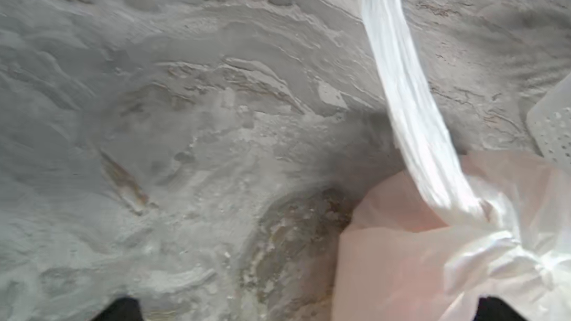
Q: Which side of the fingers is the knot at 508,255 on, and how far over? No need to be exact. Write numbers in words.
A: ten centimetres right
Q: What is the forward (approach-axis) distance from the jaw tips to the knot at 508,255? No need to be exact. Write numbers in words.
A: seven centimetres
